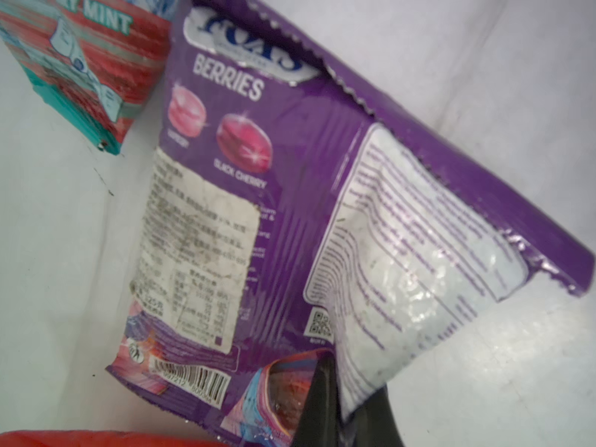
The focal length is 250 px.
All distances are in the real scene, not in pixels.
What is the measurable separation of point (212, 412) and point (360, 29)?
0.149m

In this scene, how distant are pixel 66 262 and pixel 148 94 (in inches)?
3.93

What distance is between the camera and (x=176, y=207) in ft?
0.266

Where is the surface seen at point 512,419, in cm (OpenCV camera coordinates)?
(8.3, 7.2, 8.6)

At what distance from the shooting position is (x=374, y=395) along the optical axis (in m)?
0.060

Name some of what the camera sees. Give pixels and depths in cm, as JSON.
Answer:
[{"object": "purple bag", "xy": [290, 193], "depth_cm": 7.1}]

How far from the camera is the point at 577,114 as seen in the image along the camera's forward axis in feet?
0.218

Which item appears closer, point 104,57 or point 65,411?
point 104,57

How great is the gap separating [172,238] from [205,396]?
0.066 metres

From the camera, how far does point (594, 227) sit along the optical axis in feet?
0.226

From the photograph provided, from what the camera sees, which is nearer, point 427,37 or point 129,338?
point 427,37

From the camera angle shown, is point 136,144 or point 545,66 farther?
point 136,144

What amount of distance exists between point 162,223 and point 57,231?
0.099 meters

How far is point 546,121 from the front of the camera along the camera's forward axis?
6.9 cm

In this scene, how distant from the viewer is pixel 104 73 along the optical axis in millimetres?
96

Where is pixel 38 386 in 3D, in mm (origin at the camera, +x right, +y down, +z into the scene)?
(-154, 92, 173)

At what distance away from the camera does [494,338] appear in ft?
0.276

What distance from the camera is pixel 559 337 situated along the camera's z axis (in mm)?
77
